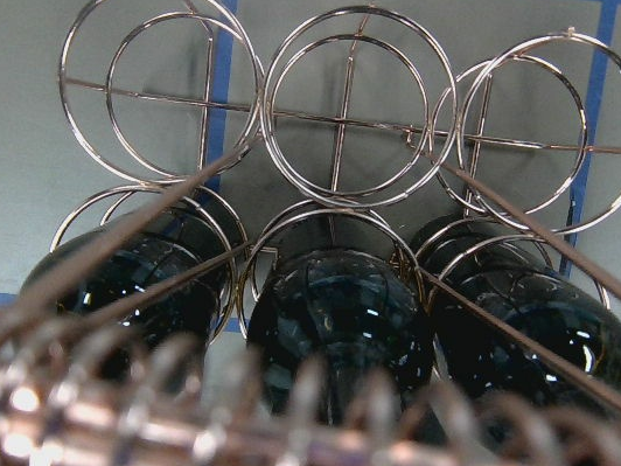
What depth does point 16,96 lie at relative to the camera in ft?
1.12

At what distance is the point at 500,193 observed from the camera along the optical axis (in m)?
0.35

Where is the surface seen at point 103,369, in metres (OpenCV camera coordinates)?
(-0.062, 0.041, 0.162)

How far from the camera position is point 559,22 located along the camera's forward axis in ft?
1.10

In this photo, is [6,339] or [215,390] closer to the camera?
[6,339]

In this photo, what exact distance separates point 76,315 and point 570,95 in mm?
312

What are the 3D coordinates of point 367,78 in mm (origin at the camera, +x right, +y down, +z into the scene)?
(36, -97, 339)

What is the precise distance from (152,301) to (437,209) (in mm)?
220

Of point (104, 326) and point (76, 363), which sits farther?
point (104, 326)

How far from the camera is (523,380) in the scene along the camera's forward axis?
18.5cm

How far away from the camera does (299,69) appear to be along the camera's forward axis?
0.34 metres

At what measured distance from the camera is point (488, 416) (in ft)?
0.65

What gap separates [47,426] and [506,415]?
0.15m

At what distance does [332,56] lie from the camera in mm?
337

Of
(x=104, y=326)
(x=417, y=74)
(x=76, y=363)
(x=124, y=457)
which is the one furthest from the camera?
(x=417, y=74)

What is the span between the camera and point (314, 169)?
1.142ft

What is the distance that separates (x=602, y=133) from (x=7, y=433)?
0.36 m

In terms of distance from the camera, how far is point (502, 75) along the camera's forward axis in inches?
13.30

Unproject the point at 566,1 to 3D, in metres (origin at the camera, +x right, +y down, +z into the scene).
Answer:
(0.159, -0.144, 0.332)

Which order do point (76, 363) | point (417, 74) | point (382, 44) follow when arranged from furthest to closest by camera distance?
point (417, 74) → point (382, 44) → point (76, 363)

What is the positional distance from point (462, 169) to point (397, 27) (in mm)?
98

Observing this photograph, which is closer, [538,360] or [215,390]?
[538,360]
